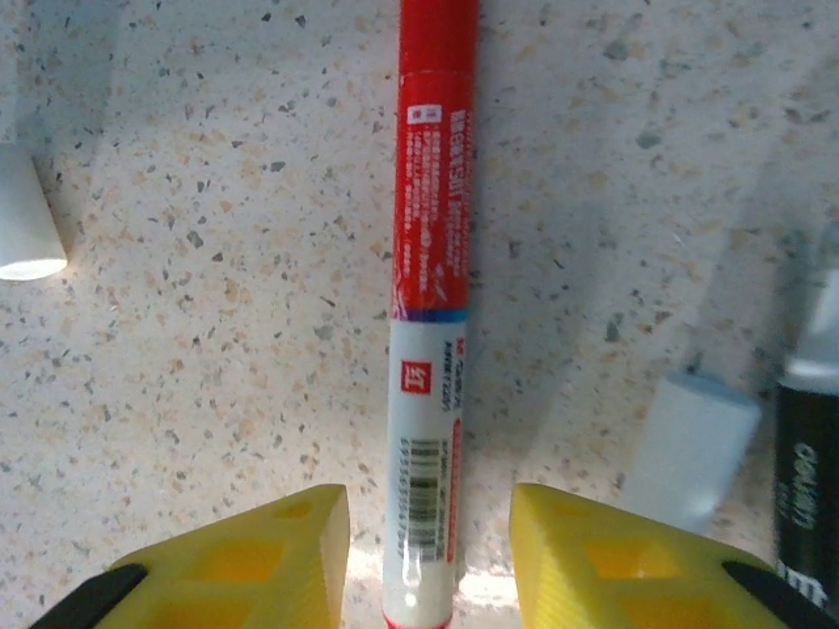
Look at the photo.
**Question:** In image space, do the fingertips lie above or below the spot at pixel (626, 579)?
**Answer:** above

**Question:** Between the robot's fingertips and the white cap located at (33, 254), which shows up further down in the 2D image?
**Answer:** the robot's fingertips

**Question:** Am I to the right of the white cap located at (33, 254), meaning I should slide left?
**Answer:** yes

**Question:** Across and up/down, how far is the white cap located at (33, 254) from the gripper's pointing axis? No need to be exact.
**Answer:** 0.10 metres to the left; 0.03 metres up

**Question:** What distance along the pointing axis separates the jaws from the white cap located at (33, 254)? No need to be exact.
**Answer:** about 0.05 metres

